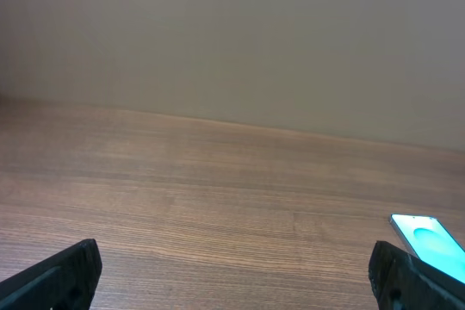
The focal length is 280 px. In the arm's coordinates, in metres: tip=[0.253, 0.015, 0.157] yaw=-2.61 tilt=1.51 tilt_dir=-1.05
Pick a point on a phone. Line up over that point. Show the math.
Phone: pixel (425, 237)
Where the gripper would land: below the picture
Error right in the picture ≈ 0.262 m
Error up in the picture ≈ 0.193 m
Picture right, in the arm's axes = (cos(yaw), sin(yaw)) = (cos(-2.61), sin(-2.61)) = (-0.862, -0.507)
Picture up, in the arm's axes = (-sin(yaw), cos(yaw)) = (0.507, -0.862)
Move = error right × picture right + error up × picture up = 0.262 × (-0.862, -0.507) + 0.193 × (0.507, -0.862) = (-0.128, -0.299) m
Target = tip + move = (0.253, 0.015) + (-0.128, -0.299) = (0.125, -0.284) m
Distance to move = √((-0.128)² + (-0.299)²) = 0.325 m
Lined up before the move (within 0.02 m)? 0.325 ≥ 0.02, so no
